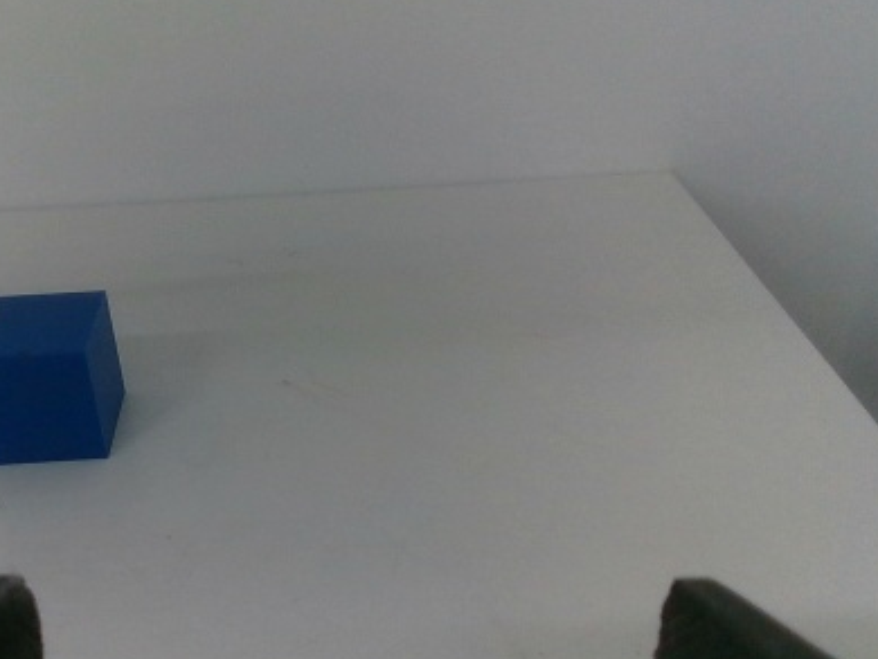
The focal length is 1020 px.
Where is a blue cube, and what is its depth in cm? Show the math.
Pixel: (34, 358)
Endpoints: (32, 294), (43, 460)
Size in the image = sqrt((43 - 32)^2 + (460 - 294)^2) = 166 px
Actual size ≈ 6.8 cm
Depth = focal length * actual size / size in the image = 1020 * 6.8 / 166 = 41.8 cm
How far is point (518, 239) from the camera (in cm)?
56.6
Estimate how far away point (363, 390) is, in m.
0.443
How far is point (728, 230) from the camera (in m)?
0.667
